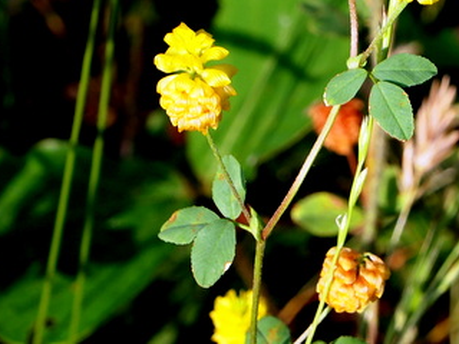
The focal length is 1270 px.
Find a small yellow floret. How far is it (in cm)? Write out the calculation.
Pixel: (194, 80)
Edges: (185, 25), (202, 132)
Apparent span = sqrt((202 - 185)^2 + (132 - 25)^2) = 108 px
Physical span ≈ 1.3 cm
Distance from the camera = focal length * physical span / apparent span = 1270 * 1.3 / 108 = 15.3 cm
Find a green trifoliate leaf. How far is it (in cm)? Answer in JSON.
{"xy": [213, 251], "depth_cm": 15.7}
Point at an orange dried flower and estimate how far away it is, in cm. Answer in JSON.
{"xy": [352, 280], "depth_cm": 15.8}
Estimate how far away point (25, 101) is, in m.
0.275
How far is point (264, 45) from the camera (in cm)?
26.3
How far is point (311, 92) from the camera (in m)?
0.257
